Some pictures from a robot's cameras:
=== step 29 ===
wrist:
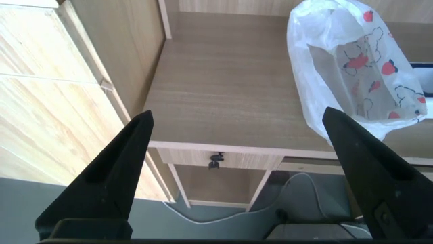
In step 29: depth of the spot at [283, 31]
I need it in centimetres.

roughly 63.2 centimeters

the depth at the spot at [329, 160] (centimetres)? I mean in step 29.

roughly 50.3 centimeters

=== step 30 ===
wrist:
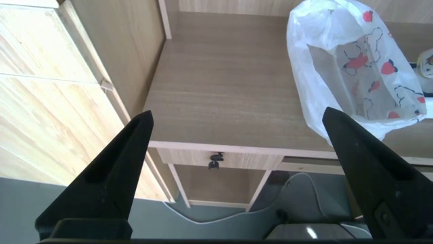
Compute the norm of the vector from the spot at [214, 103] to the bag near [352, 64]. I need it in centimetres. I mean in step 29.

roughly 34.1 centimeters

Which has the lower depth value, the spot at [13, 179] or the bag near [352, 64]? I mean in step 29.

the bag near [352, 64]

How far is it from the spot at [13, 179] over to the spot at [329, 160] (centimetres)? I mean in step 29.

roughly 149.3 centimeters

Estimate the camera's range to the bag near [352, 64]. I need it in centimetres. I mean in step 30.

roughly 52.1 centimeters

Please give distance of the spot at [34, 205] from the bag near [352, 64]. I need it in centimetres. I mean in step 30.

roughly 145.3 centimeters

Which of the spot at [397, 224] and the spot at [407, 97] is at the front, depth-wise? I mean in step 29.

the spot at [397, 224]

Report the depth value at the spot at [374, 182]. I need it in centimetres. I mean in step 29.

roughly 8.8 centimeters

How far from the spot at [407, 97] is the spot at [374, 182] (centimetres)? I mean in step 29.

roughly 40.8 centimeters

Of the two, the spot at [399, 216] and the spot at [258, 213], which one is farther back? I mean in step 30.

the spot at [258, 213]

